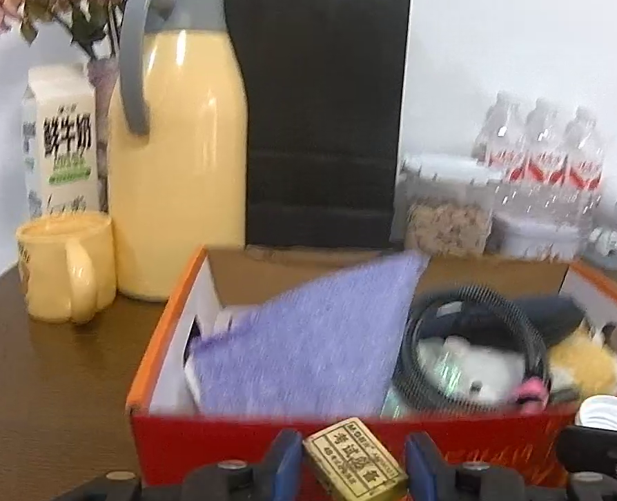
**From the camera's point of view, which is nearer: point (x=146, y=45) or the black paper bag seen at (x=322, y=118)?**
Point (x=146, y=45).

**Find the distance between the small gold bar-shaped block seen at (x=357, y=468) and the milk carton seen at (x=60, y=145). Use inches. Roughly is fine.**
About 20 in.

**What's the z-distance of the milk carton seen at (x=60, y=145) from the camera (inches)? Roughly is fine.**
About 20 in.

**How far from the camera would you say the yellow mug seen at (x=67, y=270) is (inches)? Roughly is fine.**
About 16 in.

**Do you think the food container seen at (x=446, y=214) or the purple cloth seen at (x=312, y=339) is closer to the camera?**
The purple cloth.

